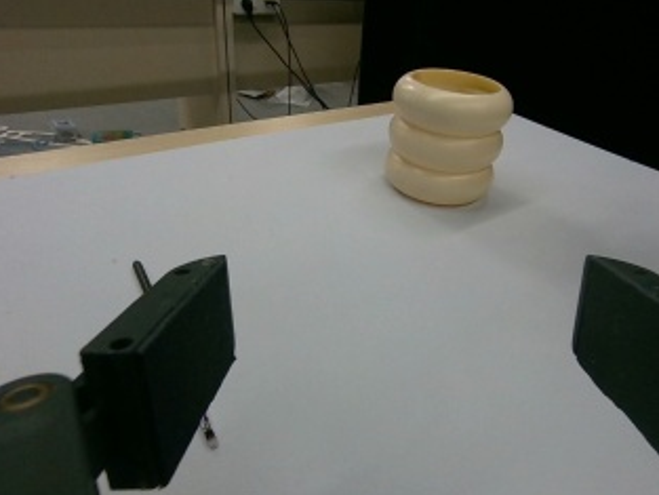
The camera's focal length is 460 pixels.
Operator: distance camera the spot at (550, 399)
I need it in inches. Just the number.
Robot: 9.1
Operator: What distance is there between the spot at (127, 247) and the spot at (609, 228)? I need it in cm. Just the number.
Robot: 39.1
